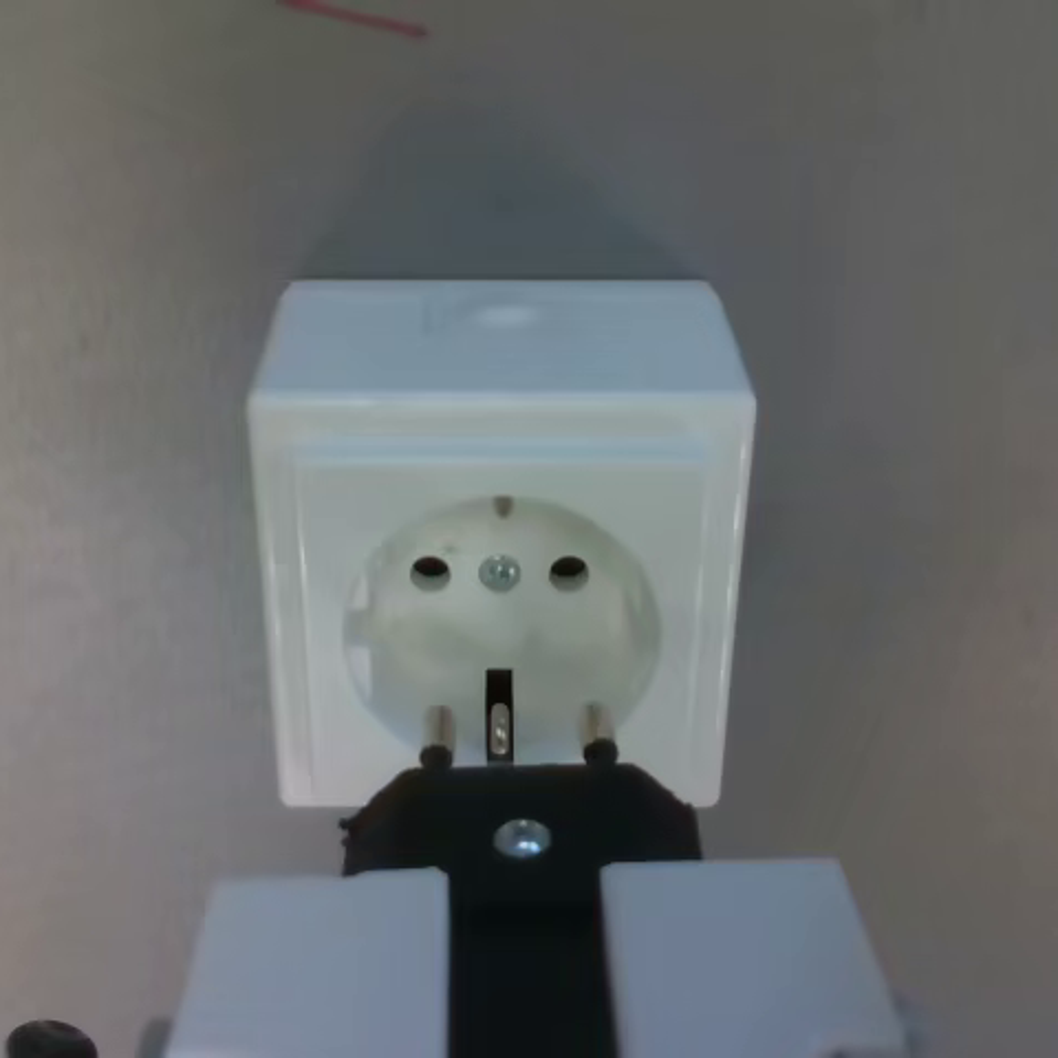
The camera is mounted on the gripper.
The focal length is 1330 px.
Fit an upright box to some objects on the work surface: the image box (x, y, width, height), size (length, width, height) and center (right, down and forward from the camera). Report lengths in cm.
white power socket: [249, 280, 505, 527]; [5.9, 5.9, 5.2]; [-0.4, -0.1, 18.9] cm

